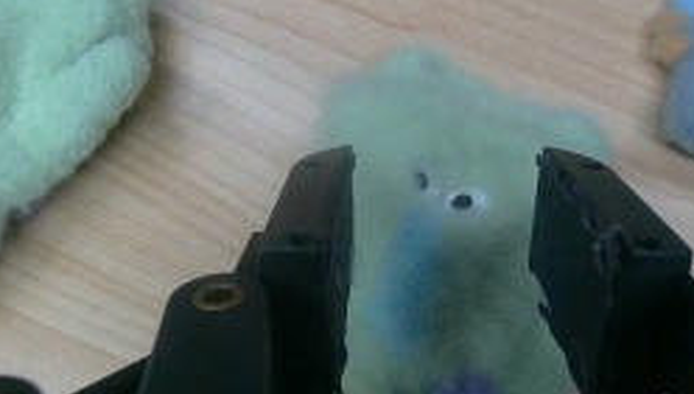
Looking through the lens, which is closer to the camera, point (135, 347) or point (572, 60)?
point (135, 347)

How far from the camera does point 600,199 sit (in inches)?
3.20

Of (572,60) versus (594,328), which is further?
(572,60)

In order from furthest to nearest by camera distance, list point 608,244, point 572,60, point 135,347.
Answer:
point 572,60 > point 135,347 > point 608,244

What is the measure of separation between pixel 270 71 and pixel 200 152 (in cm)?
3.1

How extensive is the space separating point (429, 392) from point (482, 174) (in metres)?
0.055

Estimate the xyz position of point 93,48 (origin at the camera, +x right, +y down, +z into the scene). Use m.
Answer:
(-0.062, -0.037, 0.152)

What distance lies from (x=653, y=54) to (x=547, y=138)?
0.044m

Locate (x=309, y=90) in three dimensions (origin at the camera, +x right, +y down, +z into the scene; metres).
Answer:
(-0.010, -0.030, 0.173)

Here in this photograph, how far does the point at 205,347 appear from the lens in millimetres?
63

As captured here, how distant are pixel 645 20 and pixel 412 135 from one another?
0.082 meters

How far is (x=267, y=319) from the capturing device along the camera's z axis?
0.221 feet

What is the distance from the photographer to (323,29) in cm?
18.0

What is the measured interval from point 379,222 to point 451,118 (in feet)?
0.116

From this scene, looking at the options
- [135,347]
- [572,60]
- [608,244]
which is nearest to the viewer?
[608,244]

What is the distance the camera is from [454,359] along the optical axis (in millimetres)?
132

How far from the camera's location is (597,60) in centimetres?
17.2

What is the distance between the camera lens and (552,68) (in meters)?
0.171

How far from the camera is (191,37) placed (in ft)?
0.595

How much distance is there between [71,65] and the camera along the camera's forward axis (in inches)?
5.97

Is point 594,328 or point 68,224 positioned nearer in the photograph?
point 594,328

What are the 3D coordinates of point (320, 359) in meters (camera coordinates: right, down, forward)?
(-0.003, 0.020, 0.076)

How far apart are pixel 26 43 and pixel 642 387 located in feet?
0.497
